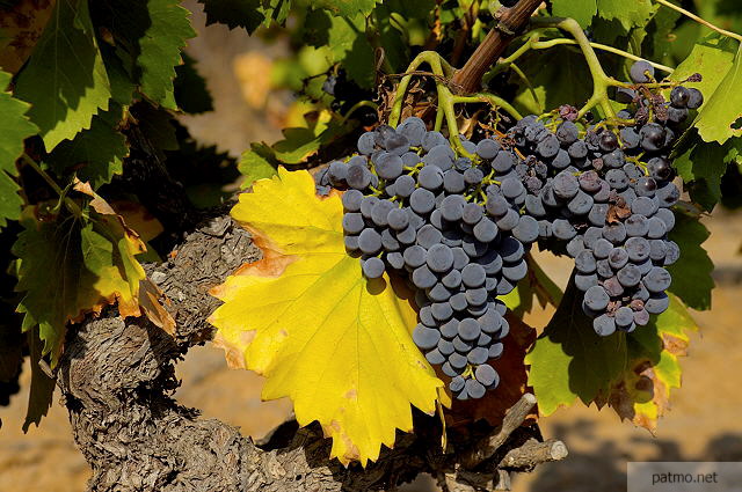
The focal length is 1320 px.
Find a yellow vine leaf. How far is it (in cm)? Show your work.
Location: (321, 323)
Endpoints: (249, 193), (391, 446)
Apparent size = √((391 - 249)² + (446 - 193)²) = 290 px
Physical size ≈ 17.3 cm
Distance = focal length · physical size / apparent size = 1320 · 17.3 / 290 = 78.7 cm
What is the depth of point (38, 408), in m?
0.91
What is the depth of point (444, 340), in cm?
77.8
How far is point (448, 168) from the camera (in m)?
0.74
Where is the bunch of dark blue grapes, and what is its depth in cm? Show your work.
Location: (441, 237)
Endpoints: (397, 129), (496, 386)
Apparent size = √((496 - 397)² + (386 - 129)²) = 275 px
Physical size ≈ 15.7 cm
Distance = focal length · physical size / apparent size = 1320 · 15.7 / 275 = 75.4 cm
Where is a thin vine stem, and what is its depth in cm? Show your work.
Location: (599, 48)
Endpoints: (533, 42), (674, 68)
Apparent size = √((674 - 533)² + (68 - 42)²) = 143 px
Physical size ≈ 8.5 cm
Distance = focal length · physical size / apparent size = 1320 · 8.5 / 143 = 78.5 cm
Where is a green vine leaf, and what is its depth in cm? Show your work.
Location: (75, 271)
Endpoints: (24, 329), (122, 220)
Apparent size = √((122 - 24)² + (329 - 220)²) = 147 px
Physical size ≈ 9.1 cm
Distance = focal length · physical size / apparent size = 1320 · 9.1 / 147 = 81.7 cm
